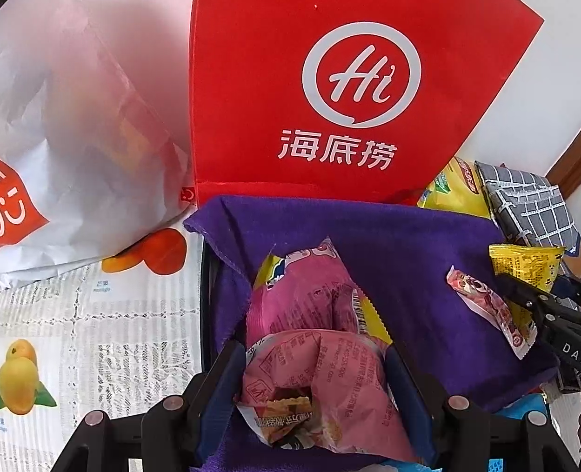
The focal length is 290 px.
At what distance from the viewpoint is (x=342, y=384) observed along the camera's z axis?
8.8 cm

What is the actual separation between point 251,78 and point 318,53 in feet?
0.15

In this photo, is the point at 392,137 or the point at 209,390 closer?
the point at 209,390

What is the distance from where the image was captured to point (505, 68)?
145 mm

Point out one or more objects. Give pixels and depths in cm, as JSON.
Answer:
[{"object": "pink snack packet", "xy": [320, 393], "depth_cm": 8.9}]

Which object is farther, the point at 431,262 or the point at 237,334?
the point at 431,262

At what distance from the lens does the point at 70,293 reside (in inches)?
7.48

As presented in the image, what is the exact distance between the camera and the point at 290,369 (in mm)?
95

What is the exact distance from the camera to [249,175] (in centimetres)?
22.9

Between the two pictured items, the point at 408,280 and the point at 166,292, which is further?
the point at 408,280

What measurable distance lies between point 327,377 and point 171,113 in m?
0.28

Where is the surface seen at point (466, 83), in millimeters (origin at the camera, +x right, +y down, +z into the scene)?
(129, -122, 165)

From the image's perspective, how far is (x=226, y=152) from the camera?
8.17 inches

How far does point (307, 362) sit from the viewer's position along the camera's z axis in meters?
0.10

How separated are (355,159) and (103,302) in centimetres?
23.7

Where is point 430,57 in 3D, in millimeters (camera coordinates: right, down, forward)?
(92, -128, 152)

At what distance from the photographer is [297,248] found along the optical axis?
0.828 feet

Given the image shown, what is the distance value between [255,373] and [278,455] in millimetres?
75
